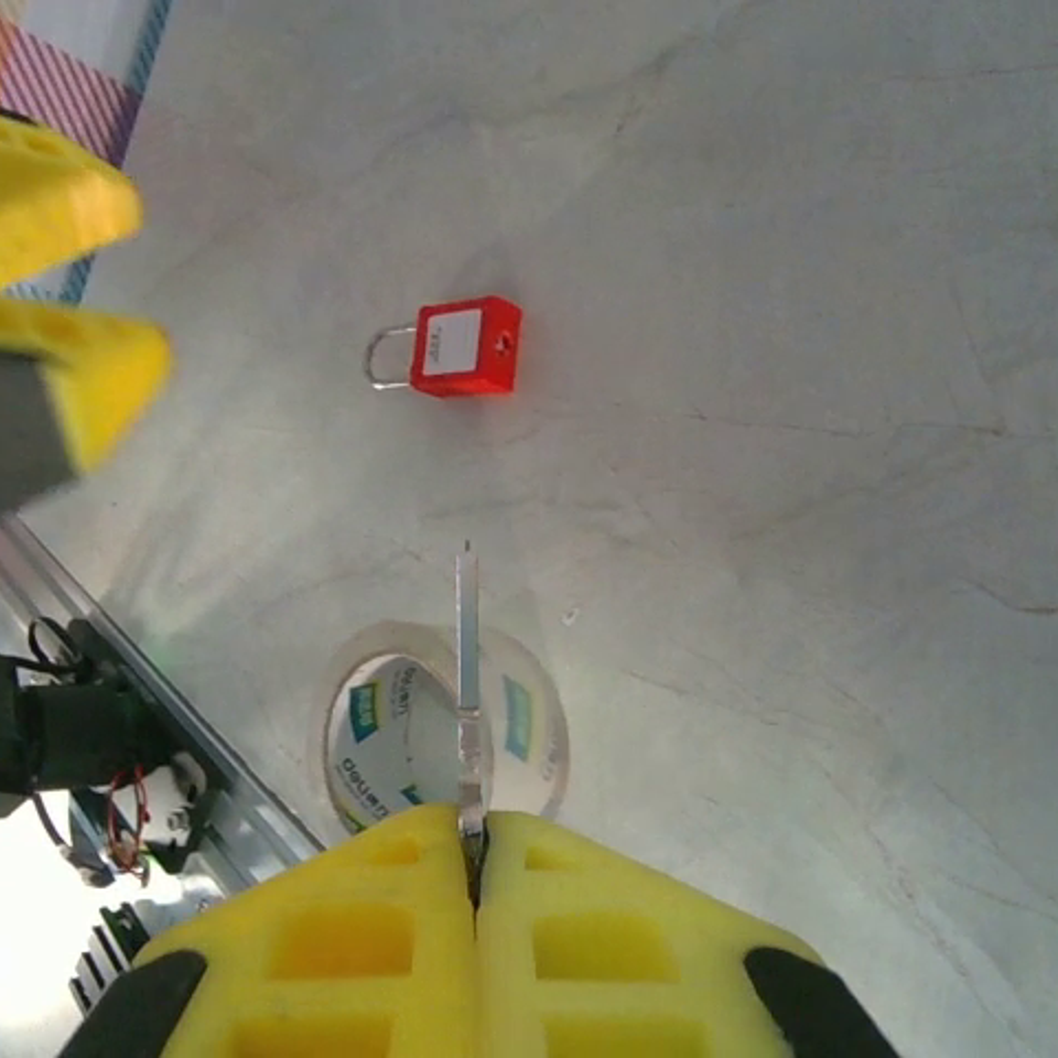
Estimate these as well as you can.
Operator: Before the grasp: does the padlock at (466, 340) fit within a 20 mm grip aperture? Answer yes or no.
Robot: no
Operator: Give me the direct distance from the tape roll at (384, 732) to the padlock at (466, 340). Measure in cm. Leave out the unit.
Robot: 17.6
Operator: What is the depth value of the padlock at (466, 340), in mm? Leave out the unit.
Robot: 373
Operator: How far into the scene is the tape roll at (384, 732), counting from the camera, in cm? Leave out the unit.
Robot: 38.4
